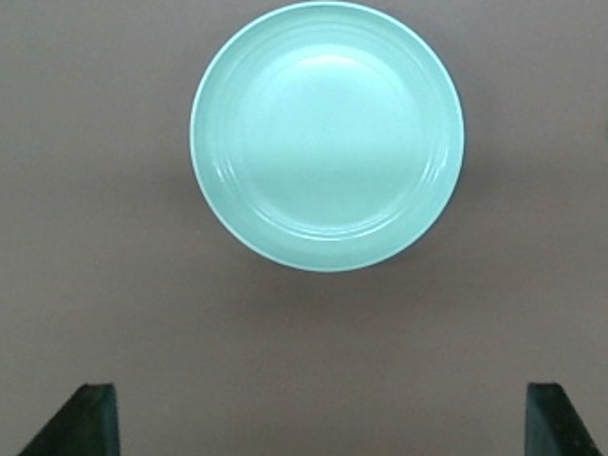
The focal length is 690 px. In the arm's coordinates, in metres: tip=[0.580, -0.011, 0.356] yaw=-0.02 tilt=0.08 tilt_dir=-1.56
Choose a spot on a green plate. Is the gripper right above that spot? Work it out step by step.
Green plate: pixel (327, 136)
Where the gripper would land: (352, 139)
Gap right in the image ≈ -0.019 m
Gap up in the image ≈ 0.003 m
Image right, in the arm's axes = (cos(yaw), sin(yaw)) = (cos(-0.02), sin(-0.02)) = (1.000, -0.020)
Image up, in the arm's axes = (-sin(yaw), cos(yaw)) = (0.020, 1.000)
Move = gap right * image right + gap up * image up = -0.019 * (1.000, -0.020) + 0.003 * (0.020, 1.000) = (-0.019, 0.003) m
New position = tip + move = (0.580, -0.011) + (-0.019, 0.003) = (0.561, -0.008) m
Distance to move = sqrt((-0.019)^2 + 0.003^2) = 0.019 m
Lined up (within 0.02 m)? 0.019 < 0.02, so yes
